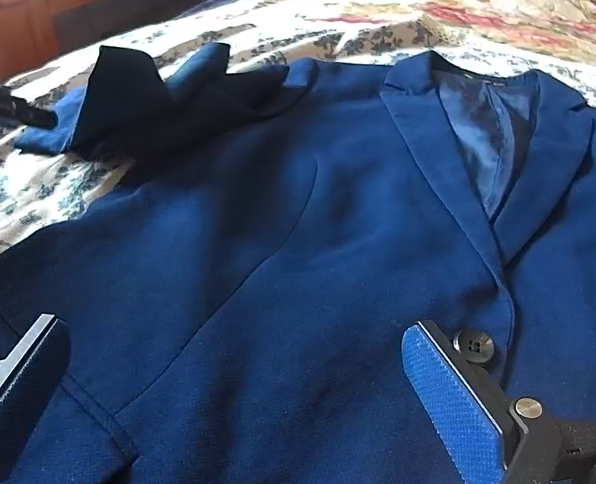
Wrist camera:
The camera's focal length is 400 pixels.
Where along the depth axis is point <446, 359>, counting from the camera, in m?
approximately 0.093 m
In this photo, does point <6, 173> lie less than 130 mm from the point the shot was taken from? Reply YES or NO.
NO
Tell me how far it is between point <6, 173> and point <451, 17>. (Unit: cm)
approximately 84.5 cm
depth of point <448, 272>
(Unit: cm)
approximately 18.5 cm
